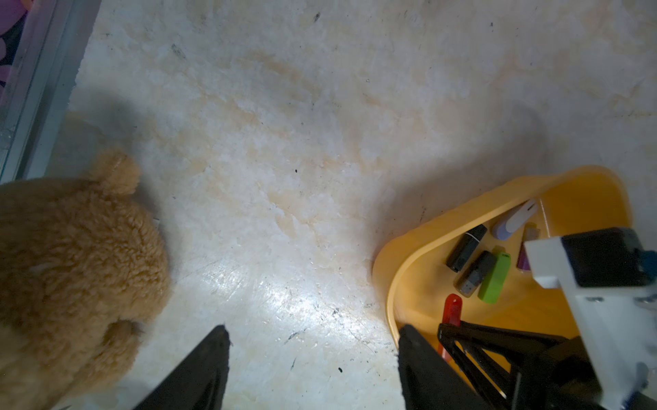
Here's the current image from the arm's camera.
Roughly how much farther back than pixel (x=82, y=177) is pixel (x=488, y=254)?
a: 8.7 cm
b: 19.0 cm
a
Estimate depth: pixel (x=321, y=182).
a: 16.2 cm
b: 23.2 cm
b
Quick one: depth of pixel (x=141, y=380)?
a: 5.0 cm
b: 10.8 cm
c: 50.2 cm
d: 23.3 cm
d
